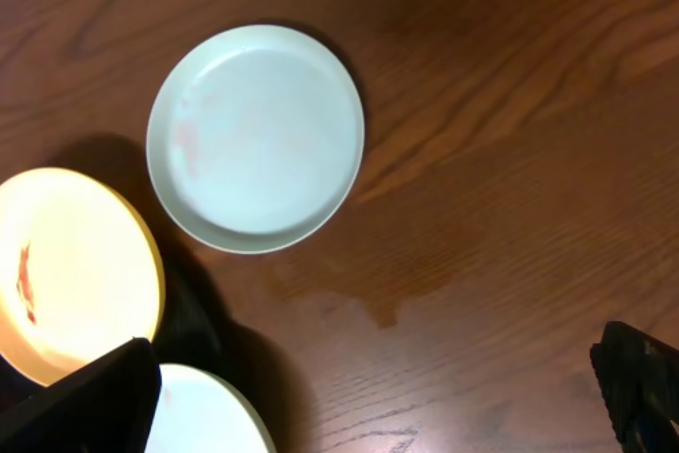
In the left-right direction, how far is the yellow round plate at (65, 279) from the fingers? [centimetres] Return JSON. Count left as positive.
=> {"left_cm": 26.4}
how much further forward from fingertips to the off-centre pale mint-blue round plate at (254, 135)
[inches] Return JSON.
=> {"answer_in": 11.3}
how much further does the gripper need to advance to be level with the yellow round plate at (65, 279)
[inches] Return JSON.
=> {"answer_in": 9.8}
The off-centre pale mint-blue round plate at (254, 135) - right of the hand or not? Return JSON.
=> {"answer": false}
